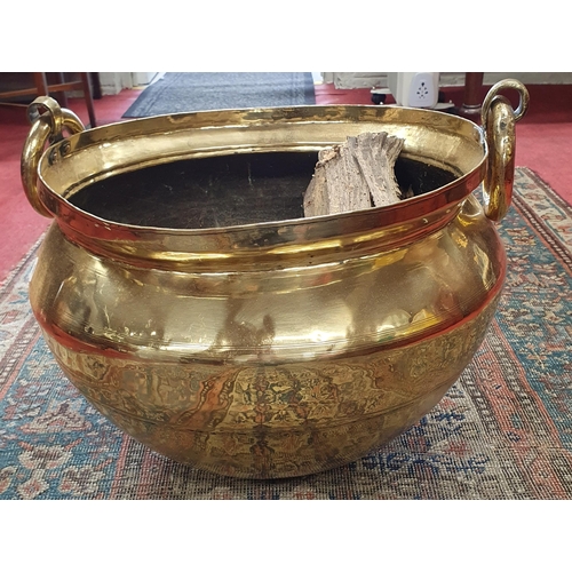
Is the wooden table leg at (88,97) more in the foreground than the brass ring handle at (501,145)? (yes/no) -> no
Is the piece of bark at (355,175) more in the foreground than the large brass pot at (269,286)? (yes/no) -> no
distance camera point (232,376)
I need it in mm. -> Looks like 1075 mm.
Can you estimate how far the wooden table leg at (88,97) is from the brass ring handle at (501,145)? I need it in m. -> 2.108 m
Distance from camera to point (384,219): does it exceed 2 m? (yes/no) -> no
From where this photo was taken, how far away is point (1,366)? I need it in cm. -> Looks like 157.5 cm.
